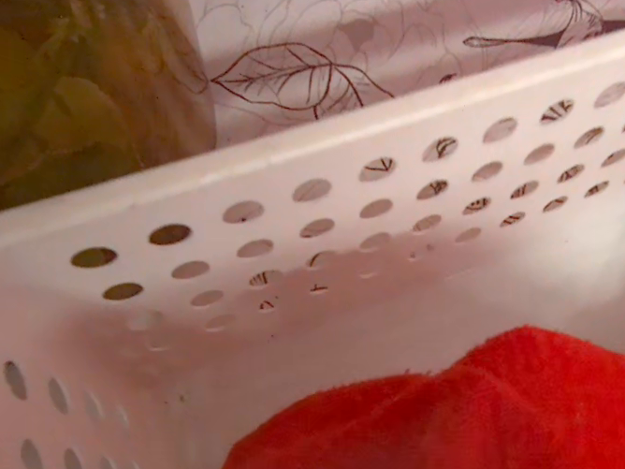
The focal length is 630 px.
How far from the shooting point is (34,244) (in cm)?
12.5

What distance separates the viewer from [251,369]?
0.190 meters

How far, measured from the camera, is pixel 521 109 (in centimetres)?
13.7

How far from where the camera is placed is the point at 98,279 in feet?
0.461

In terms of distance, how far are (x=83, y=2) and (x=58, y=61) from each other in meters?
0.012

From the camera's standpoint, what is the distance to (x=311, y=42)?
0.243 meters

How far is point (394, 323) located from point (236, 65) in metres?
0.104

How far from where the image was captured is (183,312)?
16.3 cm

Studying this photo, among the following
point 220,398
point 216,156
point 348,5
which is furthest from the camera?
point 348,5

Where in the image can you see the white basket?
(259,188)

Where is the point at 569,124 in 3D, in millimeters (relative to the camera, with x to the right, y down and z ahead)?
(63, -25, 151)

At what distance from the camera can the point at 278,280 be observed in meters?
0.167

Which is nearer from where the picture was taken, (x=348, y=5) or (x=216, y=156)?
(x=216, y=156)

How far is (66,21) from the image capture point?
0.145 meters

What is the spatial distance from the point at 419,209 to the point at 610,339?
0.080 m

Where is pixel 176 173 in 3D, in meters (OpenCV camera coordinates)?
(-0.023, -0.009, 0.127)

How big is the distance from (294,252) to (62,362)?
5.4 centimetres

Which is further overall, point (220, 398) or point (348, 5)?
point (348, 5)
